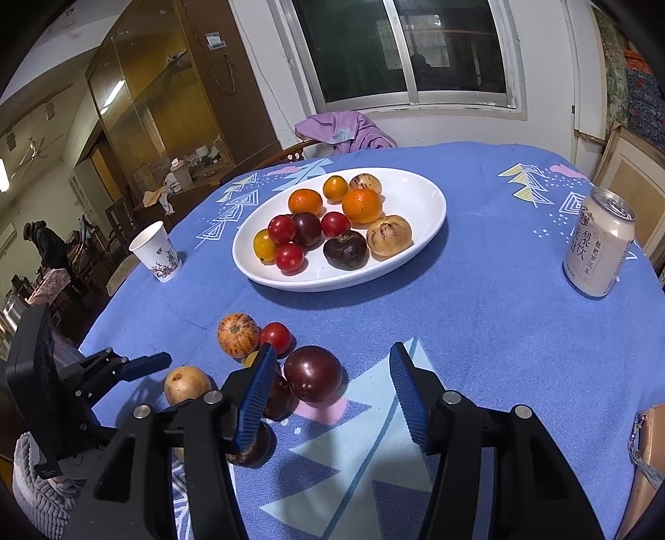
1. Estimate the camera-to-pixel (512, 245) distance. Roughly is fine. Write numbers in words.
twenty-three centimetres
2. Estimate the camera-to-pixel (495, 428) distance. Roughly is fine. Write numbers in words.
six centimetres
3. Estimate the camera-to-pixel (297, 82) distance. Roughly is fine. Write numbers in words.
one hundred seven centimetres
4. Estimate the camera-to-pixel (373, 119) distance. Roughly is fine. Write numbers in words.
one hundred ten centimetres
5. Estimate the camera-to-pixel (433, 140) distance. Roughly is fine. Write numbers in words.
one hundred eight centimetres
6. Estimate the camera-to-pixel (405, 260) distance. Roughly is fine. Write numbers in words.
twenty-one centimetres
